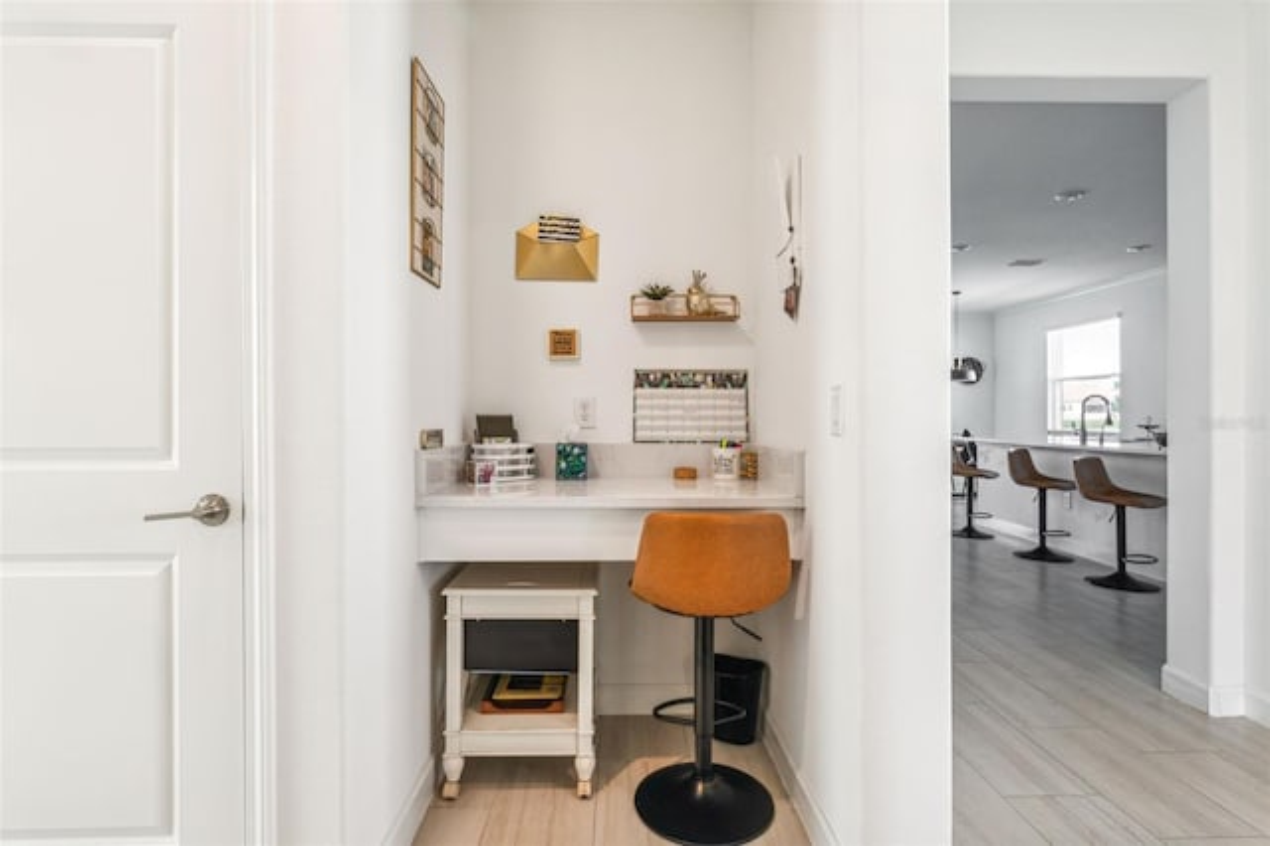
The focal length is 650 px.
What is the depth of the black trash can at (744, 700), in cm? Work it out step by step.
Opposite edges: (741, 656), (741, 745)
Actual size ≈ 31.6 cm
Size in pixels = 745 - 656 = 89 px
Distance = focal length · actual size / size in pixels = 650 · 31.6 / 89 = 230.8 cm
